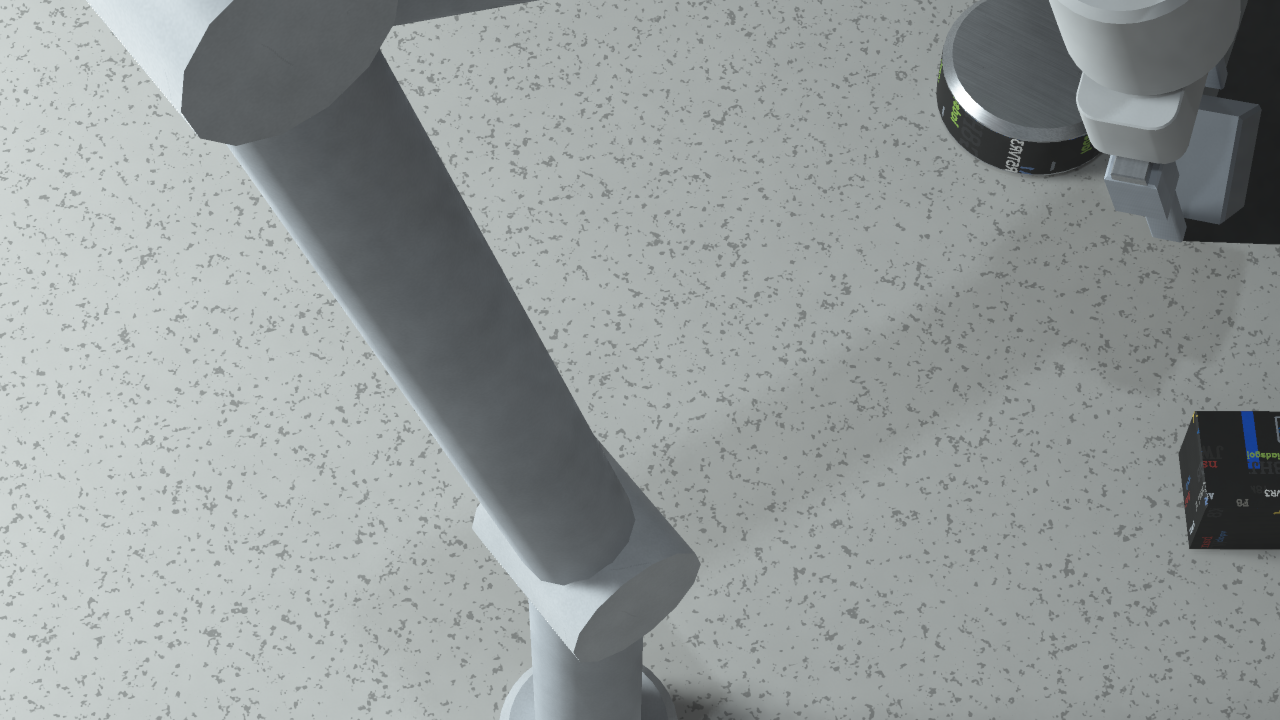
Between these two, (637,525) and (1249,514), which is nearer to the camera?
(637,525)

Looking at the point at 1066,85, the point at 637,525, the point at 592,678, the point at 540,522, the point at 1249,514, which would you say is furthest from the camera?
the point at 1066,85

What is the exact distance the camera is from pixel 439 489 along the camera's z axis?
1.16 metres

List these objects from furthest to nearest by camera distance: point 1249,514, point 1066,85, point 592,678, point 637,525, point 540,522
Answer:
point 1066,85 > point 1249,514 > point 592,678 > point 637,525 > point 540,522

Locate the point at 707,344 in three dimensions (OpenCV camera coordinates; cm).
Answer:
(2.9, -0.7, 120.1)

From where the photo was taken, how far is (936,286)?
3.993ft

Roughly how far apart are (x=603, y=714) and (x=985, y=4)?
41.2cm

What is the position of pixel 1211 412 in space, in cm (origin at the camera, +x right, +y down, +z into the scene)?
(23.6, 2.2, 114.2)

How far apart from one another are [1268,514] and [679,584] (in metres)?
0.31

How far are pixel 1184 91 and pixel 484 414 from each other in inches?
11.11

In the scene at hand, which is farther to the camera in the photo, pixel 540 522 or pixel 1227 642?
pixel 1227 642

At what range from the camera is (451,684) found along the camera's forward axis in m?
1.12

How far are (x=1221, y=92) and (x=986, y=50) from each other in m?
0.14

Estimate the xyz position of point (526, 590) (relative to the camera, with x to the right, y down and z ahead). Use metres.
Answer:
(-0.038, 0.077, 0.927)

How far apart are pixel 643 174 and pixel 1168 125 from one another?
380 mm

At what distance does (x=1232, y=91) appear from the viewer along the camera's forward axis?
1.13m

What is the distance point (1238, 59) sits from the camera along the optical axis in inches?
43.86

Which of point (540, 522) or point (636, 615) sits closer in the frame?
point (540, 522)

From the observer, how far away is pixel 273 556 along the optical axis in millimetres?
1147

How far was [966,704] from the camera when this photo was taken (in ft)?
3.67

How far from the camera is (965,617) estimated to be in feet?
3.73

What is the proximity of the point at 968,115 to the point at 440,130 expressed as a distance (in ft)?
0.78

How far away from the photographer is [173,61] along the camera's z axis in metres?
0.55
